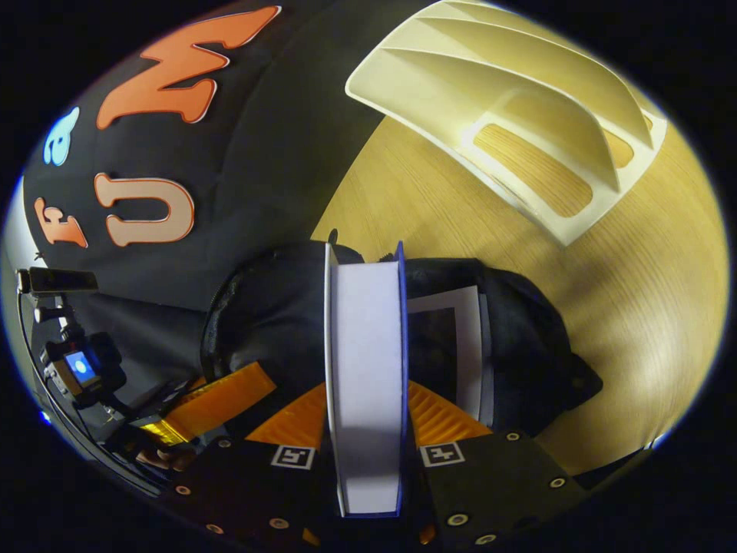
Are the camera and the surface at [506, 343] separated by more than 4.7 inches? (yes/no)
yes

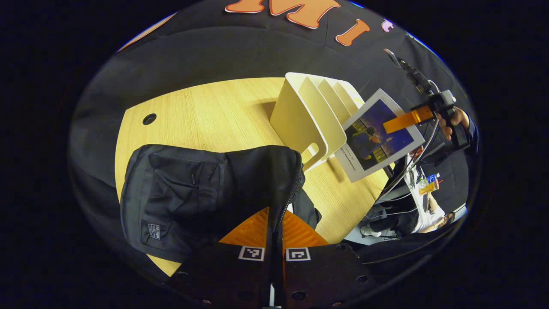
Are the camera and the surface at [216, 77] separated by more than 40 inches? (yes/no)
no

